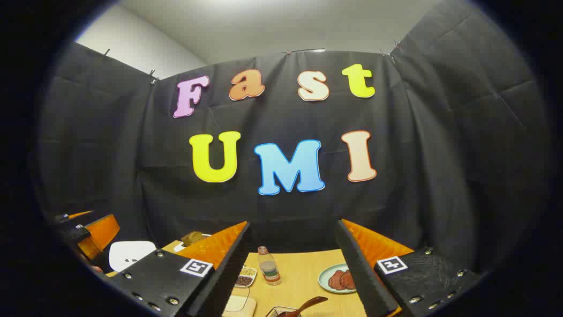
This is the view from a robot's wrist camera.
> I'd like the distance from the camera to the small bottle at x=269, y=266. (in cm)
46.8 cm
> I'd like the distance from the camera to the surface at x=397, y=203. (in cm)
73.7 cm
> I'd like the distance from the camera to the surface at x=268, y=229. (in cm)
84.2 cm
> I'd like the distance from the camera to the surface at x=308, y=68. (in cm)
94.4 cm
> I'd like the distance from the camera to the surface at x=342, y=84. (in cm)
89.2 cm
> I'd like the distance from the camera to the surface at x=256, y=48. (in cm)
214.5 cm
